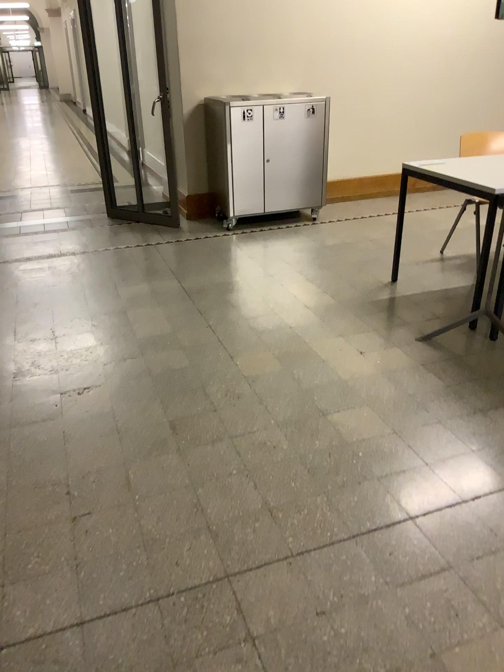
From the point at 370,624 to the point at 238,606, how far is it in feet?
1.12

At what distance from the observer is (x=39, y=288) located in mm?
3633

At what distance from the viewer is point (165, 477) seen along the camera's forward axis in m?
1.96

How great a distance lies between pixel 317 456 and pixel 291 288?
5.29ft

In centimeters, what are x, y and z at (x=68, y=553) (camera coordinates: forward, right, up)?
(167, -54, -67)

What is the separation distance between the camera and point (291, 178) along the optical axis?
475cm

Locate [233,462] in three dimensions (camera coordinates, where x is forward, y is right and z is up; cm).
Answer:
(203, -6, -48)

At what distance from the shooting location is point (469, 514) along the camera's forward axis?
1.76 metres

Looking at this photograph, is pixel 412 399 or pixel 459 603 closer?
pixel 459 603

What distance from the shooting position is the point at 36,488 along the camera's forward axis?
1.93 meters

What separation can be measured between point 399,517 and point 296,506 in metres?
0.32

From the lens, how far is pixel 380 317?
308cm

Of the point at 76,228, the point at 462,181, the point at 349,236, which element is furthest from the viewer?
the point at 76,228

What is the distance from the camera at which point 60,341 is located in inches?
116

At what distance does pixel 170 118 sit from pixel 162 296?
7.02 feet

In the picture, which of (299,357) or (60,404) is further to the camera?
(299,357)

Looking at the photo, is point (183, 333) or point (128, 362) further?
point (183, 333)

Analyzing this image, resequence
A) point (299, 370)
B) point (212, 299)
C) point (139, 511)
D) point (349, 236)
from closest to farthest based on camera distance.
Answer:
point (139, 511) → point (299, 370) → point (212, 299) → point (349, 236)

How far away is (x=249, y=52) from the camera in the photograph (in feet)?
16.0

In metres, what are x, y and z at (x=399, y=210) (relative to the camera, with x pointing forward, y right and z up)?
(3.43, 0.91, 0.73)

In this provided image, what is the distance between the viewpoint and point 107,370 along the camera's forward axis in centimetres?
265

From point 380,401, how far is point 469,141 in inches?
93.6

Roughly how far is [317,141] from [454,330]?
243 cm
